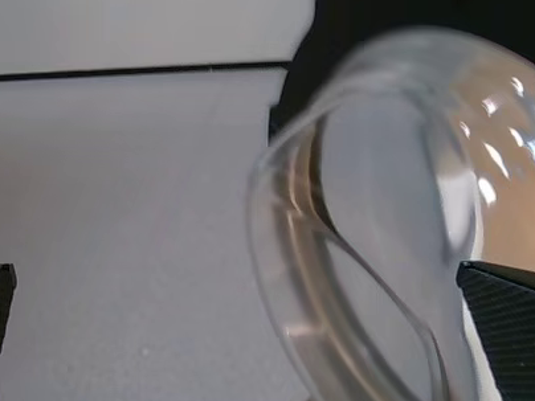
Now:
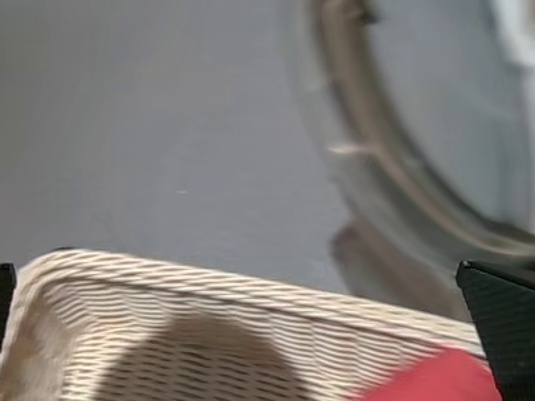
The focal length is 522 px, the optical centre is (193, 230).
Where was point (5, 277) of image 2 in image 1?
on the gripper
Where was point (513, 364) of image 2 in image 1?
on the gripper
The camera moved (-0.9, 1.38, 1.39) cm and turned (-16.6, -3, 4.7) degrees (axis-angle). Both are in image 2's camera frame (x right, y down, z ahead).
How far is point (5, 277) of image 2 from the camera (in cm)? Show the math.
In image 1: it moves with the camera, so can't triangulate
Depth by eye ≈ 10.5 cm
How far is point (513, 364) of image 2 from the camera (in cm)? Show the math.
In image 1: it moves with the camera, so can't triangulate
Depth by eye ≈ 9.0 cm
